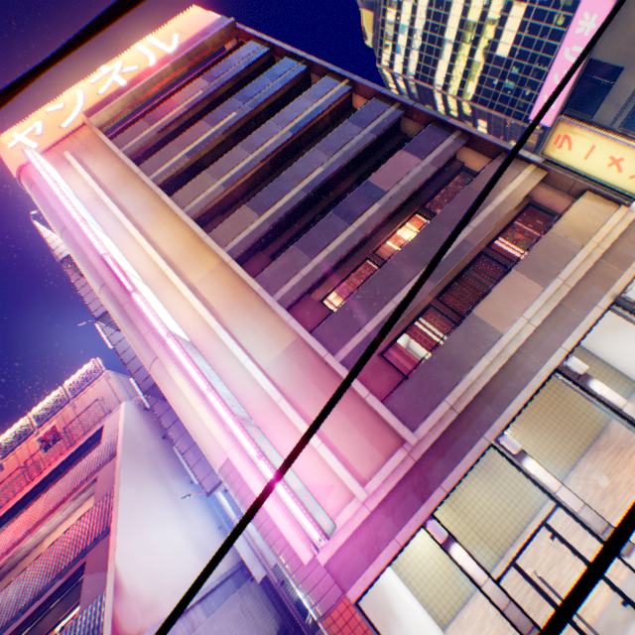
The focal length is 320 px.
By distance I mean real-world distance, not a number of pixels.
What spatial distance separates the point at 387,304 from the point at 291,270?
3674mm

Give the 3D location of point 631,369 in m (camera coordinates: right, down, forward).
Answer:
(14.50, 2.41, 14.66)

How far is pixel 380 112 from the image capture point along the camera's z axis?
1398cm

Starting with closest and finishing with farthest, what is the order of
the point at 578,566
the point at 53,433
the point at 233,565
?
the point at 578,566
the point at 233,565
the point at 53,433

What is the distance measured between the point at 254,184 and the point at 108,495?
14.3m

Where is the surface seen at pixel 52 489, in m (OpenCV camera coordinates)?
(-12.02, 7.80, 14.38)

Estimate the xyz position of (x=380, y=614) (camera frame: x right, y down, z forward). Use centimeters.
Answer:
(171, 807, 862)

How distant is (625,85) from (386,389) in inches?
780

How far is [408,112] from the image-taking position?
45.7ft

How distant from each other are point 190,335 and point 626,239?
14.7 m

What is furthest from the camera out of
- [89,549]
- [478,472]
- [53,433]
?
[53,433]

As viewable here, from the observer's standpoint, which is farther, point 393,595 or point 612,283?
point 393,595

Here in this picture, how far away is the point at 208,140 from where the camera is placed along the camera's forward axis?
603 inches

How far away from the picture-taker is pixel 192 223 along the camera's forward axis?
1311 centimetres

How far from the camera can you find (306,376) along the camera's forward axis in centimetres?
1007

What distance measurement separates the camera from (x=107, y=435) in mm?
15250

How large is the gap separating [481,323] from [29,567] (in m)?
17.7

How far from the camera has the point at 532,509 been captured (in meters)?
13.7

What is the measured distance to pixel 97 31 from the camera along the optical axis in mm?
1767

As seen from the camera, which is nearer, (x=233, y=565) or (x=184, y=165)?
(x=233, y=565)

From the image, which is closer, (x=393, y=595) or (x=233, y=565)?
(x=393, y=595)

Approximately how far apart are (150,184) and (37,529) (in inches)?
601

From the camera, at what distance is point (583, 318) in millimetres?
9320
